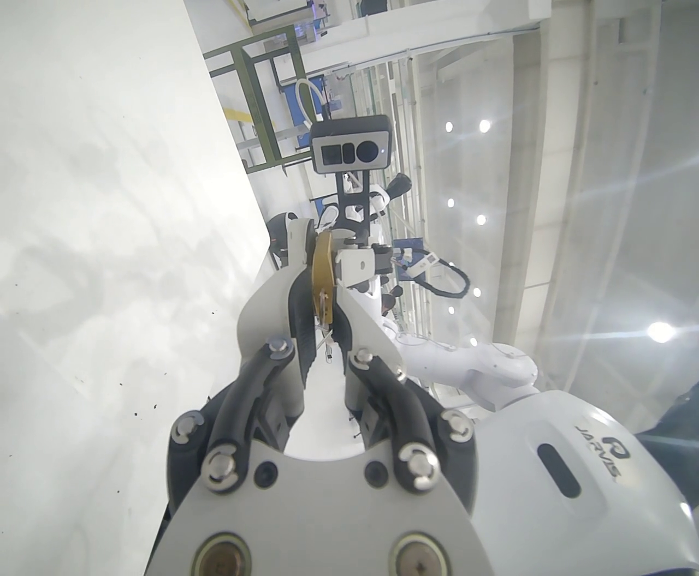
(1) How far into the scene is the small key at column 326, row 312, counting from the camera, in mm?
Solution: The camera is 125 millimetres from the small key at column 326, row 312.
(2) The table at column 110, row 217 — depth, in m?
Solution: Looks like 0.223 metres.
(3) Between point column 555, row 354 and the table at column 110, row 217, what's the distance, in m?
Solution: Close to 5.982 metres.
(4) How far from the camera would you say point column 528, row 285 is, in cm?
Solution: Looks like 431.5 centimetres.
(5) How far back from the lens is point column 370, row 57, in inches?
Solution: It's 152.0 inches away.
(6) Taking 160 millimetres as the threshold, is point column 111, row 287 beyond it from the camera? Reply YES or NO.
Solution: YES
